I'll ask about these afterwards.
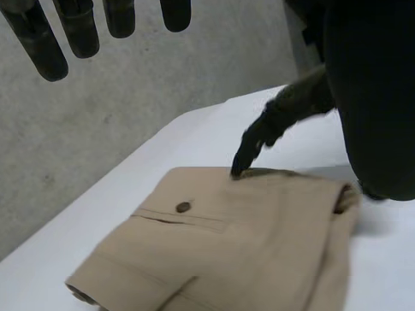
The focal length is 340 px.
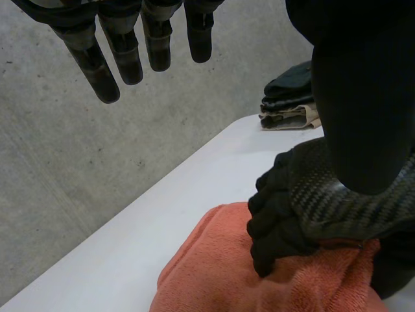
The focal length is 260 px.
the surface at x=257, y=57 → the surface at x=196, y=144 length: 0.528m.
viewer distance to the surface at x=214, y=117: 0.928m.
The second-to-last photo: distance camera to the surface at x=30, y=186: 0.654m.
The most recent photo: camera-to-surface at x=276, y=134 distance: 0.645m.
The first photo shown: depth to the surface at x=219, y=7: 1.211m.
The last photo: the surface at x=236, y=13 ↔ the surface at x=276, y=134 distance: 0.657m.
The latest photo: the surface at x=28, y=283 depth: 0.549m.
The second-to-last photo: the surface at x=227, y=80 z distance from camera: 1.204m.
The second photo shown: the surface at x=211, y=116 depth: 0.916m.
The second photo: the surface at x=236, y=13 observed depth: 1.031m.
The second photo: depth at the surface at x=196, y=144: 0.869m.
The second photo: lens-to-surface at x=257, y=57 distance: 1.109m.
